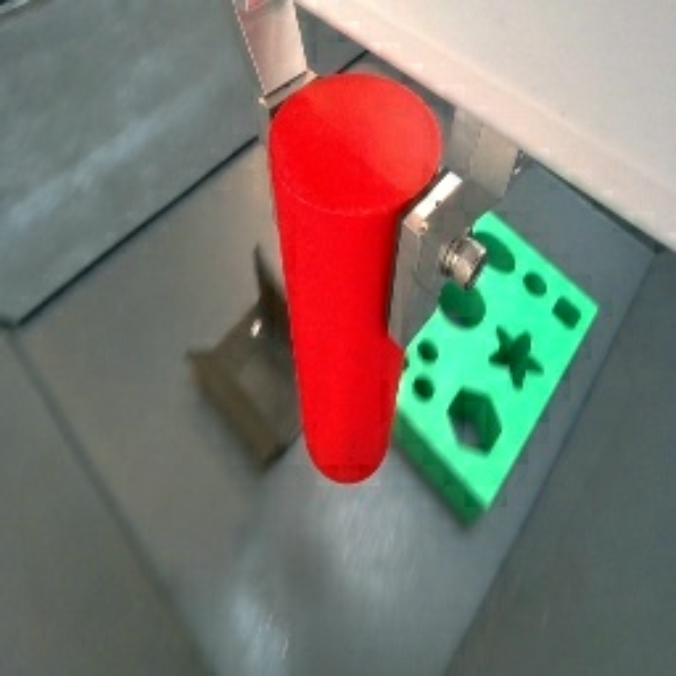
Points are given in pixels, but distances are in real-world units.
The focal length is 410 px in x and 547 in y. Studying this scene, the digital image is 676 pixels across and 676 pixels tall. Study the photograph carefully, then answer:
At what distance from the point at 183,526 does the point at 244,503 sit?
2.29 inches

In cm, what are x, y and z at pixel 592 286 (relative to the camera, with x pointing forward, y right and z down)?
(52.6, 33.8, -5.0)

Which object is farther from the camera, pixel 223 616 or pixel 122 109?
pixel 122 109

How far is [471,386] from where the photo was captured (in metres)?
0.405

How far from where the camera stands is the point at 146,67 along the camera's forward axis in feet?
1.691

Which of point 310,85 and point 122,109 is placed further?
point 122,109

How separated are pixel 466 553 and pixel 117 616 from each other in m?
0.305

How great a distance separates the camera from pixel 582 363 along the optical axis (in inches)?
18.87

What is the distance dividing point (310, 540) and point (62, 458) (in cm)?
24.1

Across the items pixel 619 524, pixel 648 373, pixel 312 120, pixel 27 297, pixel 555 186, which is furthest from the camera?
pixel 555 186

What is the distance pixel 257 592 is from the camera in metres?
0.368

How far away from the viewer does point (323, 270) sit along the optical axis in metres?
0.121

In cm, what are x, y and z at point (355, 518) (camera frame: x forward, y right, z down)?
(39.9, 2.4, 13.2)

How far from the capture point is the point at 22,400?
0.400 metres

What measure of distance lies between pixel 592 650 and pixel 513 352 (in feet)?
0.694

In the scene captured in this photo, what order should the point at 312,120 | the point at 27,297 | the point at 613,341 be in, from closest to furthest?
the point at 312,120
the point at 27,297
the point at 613,341

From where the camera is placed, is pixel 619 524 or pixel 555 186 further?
pixel 555 186

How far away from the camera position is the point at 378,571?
38.1cm

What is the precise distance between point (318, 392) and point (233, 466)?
278 mm

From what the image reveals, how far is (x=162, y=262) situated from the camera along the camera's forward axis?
50.5 centimetres

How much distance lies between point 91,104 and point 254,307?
0.883 feet

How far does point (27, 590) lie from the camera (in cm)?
30.1

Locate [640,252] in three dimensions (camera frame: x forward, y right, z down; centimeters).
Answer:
(55.4, 42.1, -8.7)
